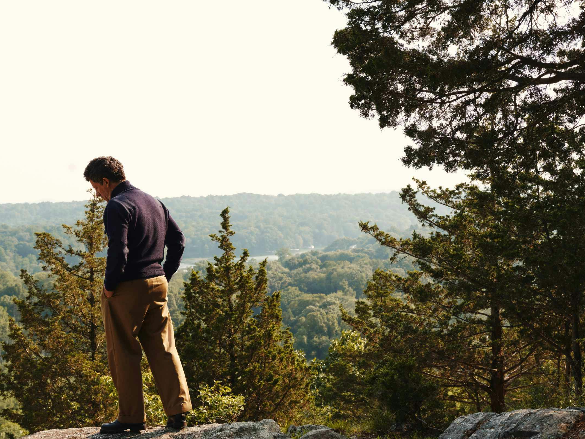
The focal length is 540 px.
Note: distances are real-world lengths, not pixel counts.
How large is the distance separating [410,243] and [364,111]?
335 inches

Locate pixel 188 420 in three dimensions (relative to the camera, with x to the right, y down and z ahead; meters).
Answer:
(-1.59, 3.10, 8.40)

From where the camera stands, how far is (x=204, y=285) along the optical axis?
1613 cm

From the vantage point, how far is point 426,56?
4915 mm

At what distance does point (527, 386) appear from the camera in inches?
507

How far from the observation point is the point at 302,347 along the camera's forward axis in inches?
2903

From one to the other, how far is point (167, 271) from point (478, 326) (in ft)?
32.1

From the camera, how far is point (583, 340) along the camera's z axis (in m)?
10.2

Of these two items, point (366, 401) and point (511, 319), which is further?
point (366, 401)

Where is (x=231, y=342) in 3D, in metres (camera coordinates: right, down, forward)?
(-1.76, 3.59, 15.83)

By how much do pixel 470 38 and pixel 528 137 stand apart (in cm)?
133

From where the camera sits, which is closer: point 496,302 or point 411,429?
point 411,429

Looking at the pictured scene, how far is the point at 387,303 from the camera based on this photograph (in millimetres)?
16209

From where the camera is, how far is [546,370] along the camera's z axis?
14.0 m

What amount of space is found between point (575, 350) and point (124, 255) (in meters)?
9.80

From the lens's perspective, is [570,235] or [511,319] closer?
[570,235]

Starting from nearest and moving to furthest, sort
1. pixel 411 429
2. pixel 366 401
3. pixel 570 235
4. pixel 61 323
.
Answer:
pixel 411 429 → pixel 570 235 → pixel 366 401 → pixel 61 323

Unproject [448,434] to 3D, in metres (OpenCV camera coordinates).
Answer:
(1.21, 1.67, 4.09)

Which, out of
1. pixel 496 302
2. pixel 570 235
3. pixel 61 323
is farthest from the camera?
pixel 61 323

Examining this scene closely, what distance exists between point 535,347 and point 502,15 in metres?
9.86

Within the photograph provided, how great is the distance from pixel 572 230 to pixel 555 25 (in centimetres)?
547

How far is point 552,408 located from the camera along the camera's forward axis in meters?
4.19

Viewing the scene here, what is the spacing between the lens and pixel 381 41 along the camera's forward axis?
4.95 m
